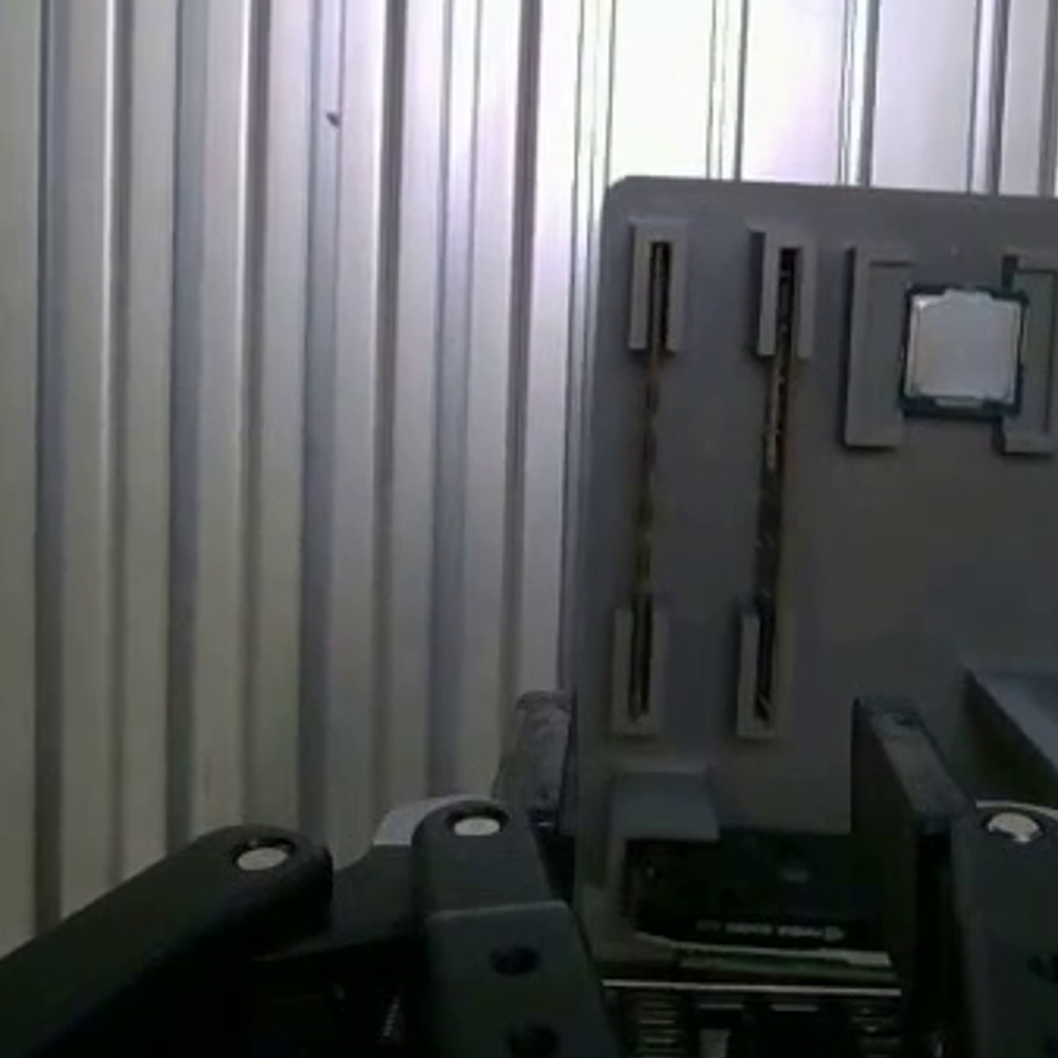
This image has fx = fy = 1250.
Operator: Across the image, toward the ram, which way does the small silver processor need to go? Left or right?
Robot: left
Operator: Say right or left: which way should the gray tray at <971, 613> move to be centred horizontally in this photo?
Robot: left
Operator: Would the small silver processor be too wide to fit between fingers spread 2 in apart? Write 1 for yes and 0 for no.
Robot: 0
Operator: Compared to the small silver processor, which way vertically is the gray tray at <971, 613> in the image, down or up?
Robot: down
